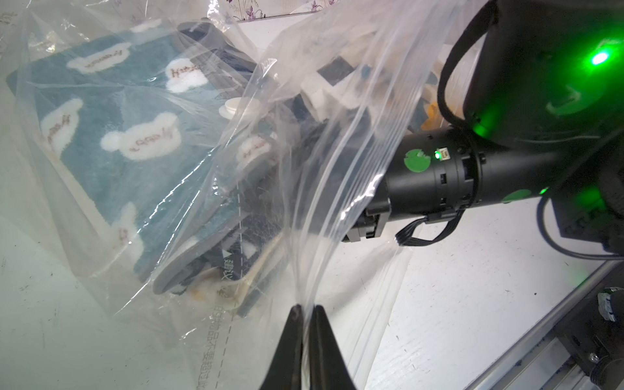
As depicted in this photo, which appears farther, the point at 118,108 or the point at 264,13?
the point at 264,13

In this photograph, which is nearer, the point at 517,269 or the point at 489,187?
the point at 489,187

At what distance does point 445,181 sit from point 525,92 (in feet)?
0.177

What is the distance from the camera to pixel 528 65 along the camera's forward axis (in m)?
0.089

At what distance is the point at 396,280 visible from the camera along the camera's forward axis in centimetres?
28.7

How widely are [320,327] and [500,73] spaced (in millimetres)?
128

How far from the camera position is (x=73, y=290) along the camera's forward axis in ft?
0.771

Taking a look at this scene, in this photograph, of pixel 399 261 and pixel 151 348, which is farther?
pixel 399 261

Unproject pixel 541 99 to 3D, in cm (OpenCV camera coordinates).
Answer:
(10.1, -3.8, 9.5)

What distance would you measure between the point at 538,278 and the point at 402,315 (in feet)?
0.718

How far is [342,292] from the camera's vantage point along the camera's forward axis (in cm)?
27.2

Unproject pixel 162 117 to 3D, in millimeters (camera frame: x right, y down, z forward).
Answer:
(-121, -58, 181)

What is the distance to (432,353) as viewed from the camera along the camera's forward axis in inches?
10.05

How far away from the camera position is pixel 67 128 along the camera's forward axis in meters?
0.175

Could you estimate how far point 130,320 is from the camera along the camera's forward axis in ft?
0.758

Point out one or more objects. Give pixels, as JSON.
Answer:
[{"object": "vacuum bag", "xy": [338, 175]}]

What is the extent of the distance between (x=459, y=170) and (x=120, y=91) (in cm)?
27.0

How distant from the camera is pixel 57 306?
22.9 centimetres
